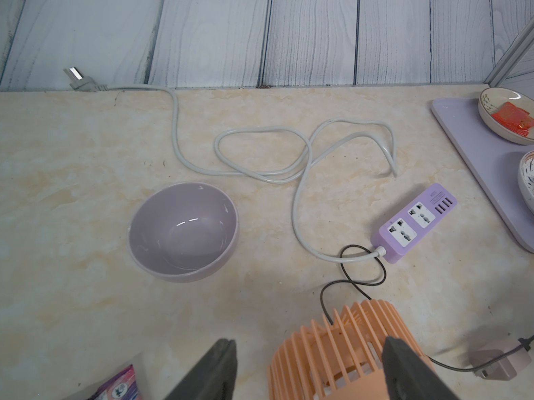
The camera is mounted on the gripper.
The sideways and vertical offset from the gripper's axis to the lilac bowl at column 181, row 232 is 15.4 cm left and 7.4 cm down.
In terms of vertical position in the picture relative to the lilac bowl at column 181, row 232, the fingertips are further down.
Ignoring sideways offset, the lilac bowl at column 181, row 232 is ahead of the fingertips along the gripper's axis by 19.1 cm.
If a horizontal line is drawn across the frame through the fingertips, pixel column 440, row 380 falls below it.
